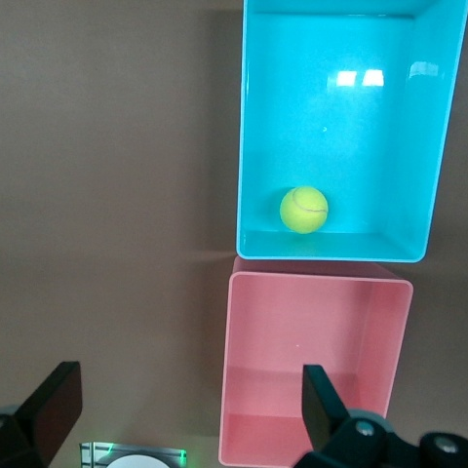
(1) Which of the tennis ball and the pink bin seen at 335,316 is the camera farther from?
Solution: pink bin
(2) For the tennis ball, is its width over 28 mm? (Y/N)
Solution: Y
